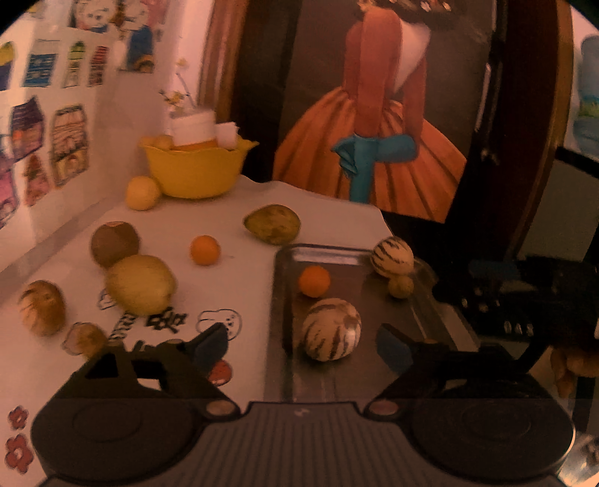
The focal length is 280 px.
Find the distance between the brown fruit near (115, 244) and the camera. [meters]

0.244 m

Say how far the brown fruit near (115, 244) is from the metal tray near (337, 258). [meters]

0.266 m

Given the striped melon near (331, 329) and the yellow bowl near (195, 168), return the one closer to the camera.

the striped melon

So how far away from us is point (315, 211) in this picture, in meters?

0.502 m

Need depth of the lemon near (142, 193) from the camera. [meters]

0.375 m

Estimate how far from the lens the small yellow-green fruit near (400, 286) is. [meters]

0.296 m

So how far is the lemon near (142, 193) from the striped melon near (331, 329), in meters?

0.357 m

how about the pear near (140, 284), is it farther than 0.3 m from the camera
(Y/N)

N

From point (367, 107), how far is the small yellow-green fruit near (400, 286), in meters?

0.610 m

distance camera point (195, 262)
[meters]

0.297 m

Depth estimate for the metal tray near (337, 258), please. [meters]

0.357 m

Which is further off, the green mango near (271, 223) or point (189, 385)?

the green mango near (271, 223)

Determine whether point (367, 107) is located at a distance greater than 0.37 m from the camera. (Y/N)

Y

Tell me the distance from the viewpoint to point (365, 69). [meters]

0.628 m

